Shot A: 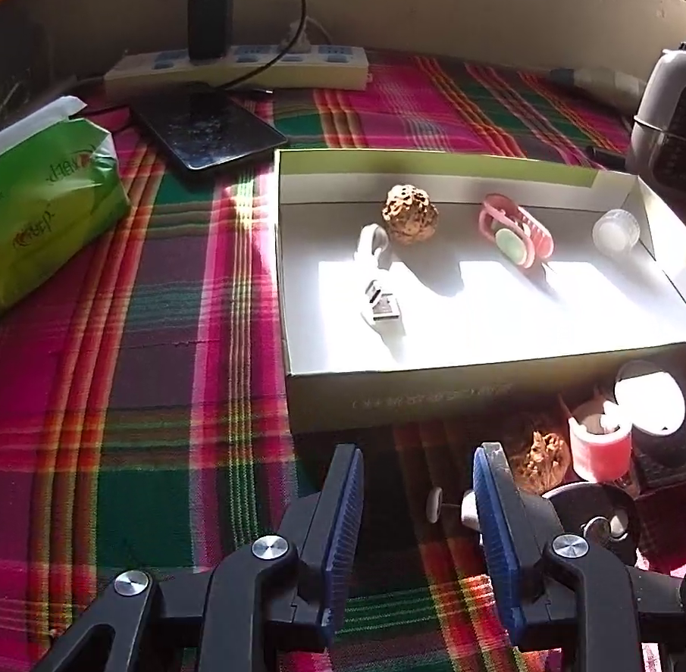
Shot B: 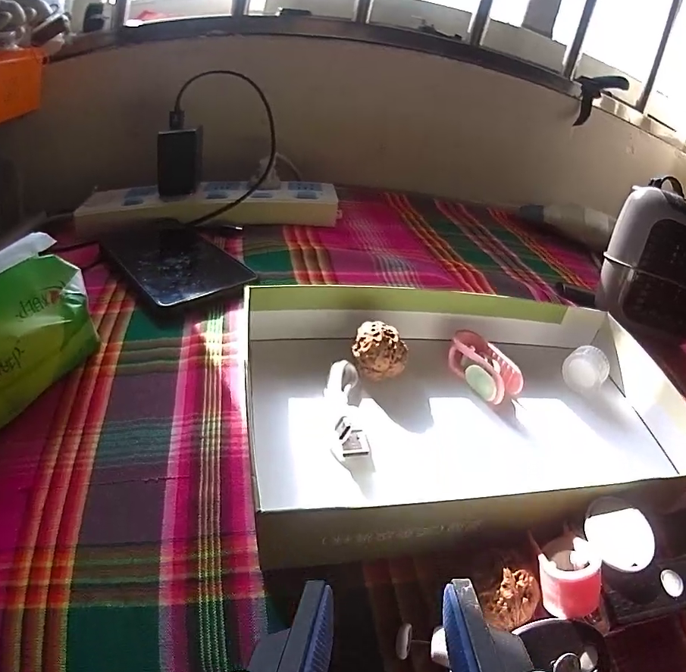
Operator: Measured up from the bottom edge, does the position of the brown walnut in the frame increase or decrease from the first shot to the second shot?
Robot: Decrease.
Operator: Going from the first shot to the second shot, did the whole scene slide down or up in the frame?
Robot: Down.
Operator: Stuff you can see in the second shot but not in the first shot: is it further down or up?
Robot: Up.
